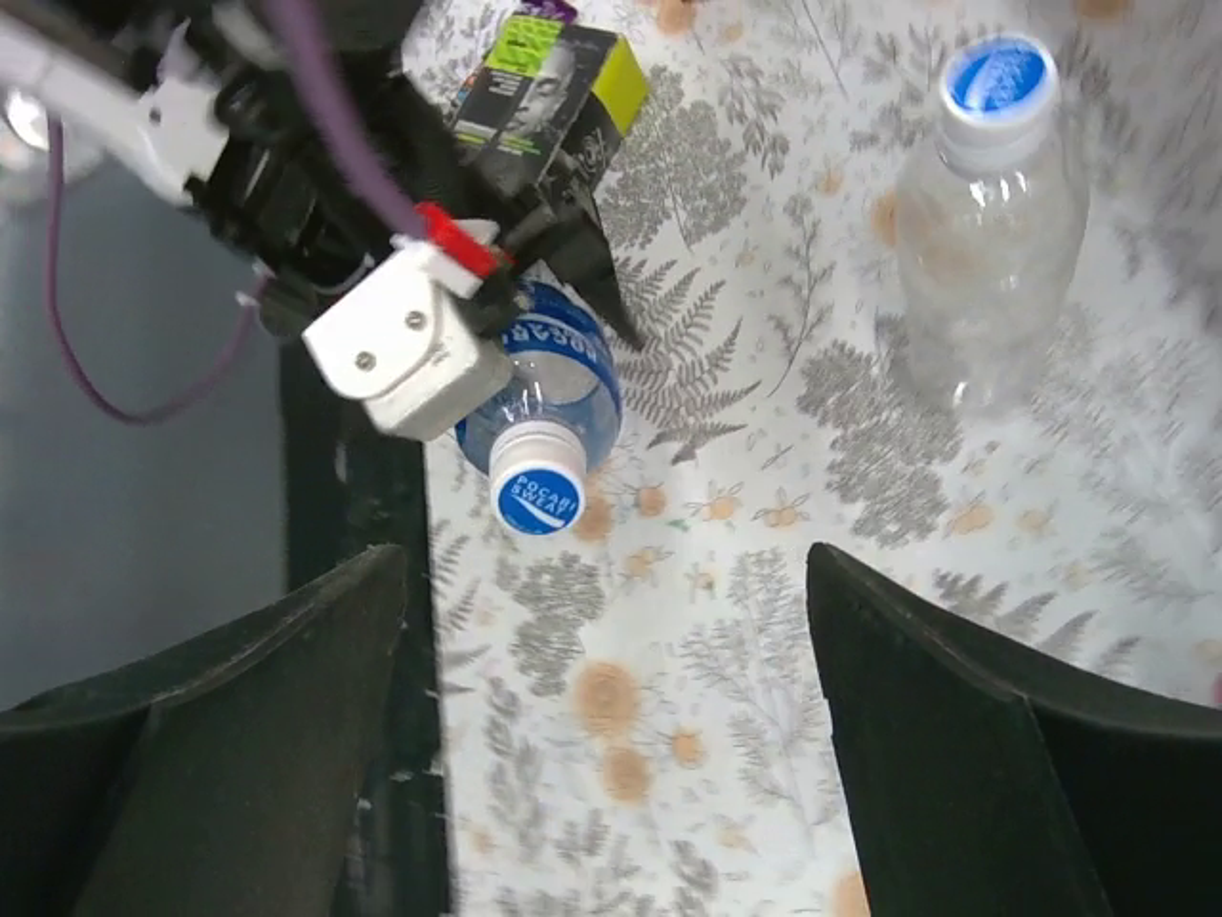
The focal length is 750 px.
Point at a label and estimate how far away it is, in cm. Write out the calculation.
Position in the image: (541, 501)
Edge pixels: (500, 515), (578, 489)
Apparent size = √((578 − 500)² + (515 − 489)²) = 82 px
Actual size ≈ 2.5 cm
Distance from the camera = focal length × actual size / apparent size = 750 × 2.5 / 82 = 22.9 cm
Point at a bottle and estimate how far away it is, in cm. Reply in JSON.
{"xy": [995, 190], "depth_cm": 23.3}
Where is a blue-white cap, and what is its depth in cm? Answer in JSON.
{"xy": [999, 90], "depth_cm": 20.8}
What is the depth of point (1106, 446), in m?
0.364
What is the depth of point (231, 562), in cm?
56.5
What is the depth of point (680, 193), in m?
0.494
